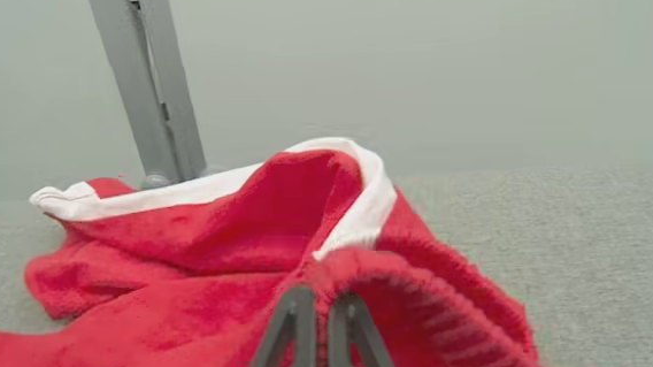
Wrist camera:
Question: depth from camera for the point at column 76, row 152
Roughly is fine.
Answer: approx. 66 cm

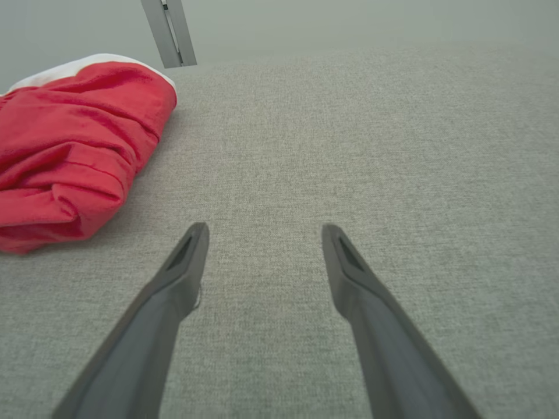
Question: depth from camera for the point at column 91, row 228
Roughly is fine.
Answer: approx. 15 cm

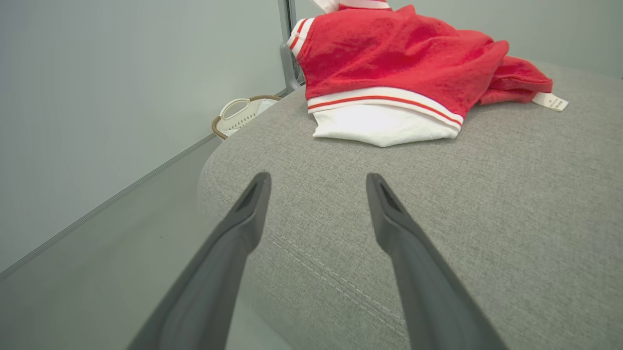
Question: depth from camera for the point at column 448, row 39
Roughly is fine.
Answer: approx. 24 cm

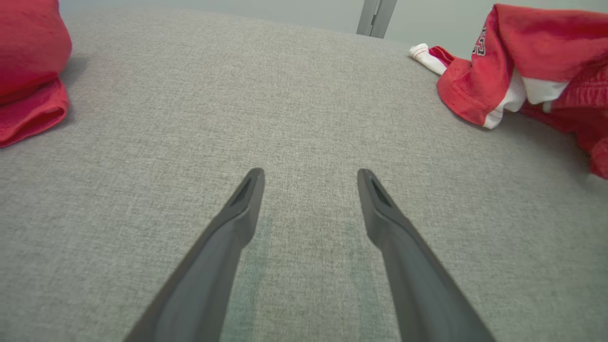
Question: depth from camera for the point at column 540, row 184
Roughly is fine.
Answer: approx. 16 cm

